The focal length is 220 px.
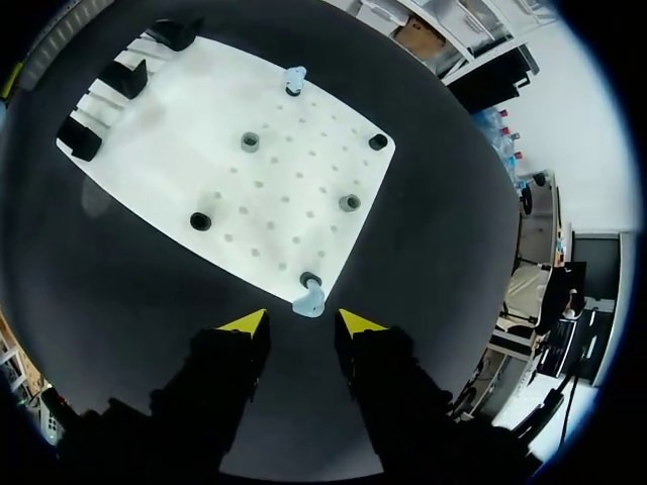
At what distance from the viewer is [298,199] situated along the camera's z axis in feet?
0.47

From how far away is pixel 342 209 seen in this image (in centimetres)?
15.3

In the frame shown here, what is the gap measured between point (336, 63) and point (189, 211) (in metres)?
0.19

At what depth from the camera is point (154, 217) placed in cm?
11.4

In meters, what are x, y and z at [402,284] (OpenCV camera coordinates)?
(0.084, 0.045, 0.180)

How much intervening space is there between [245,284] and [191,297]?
40mm

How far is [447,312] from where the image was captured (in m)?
0.20

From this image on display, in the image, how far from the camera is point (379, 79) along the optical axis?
0.566ft

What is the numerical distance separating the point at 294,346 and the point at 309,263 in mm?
68

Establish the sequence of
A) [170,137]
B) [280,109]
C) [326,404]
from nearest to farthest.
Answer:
[170,137], [280,109], [326,404]

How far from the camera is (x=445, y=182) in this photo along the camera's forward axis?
0.20 m

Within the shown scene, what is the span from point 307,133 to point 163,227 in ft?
0.40

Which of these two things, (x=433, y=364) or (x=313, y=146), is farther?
(x=433, y=364)

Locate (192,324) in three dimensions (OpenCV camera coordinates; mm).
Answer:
(-84, 64, 127)

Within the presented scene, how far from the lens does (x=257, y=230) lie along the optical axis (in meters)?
0.14

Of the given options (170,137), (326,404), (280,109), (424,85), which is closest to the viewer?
(170,137)

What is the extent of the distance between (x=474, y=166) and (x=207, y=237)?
32.8 cm

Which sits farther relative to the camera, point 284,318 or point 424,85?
point 424,85

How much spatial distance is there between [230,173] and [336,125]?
8.8cm

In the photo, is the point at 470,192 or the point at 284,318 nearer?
the point at 284,318

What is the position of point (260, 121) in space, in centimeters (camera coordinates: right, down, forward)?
(-3.6, -8.1, 13.4)

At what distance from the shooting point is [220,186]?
12.7cm

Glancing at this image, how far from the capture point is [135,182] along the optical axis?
0.11m
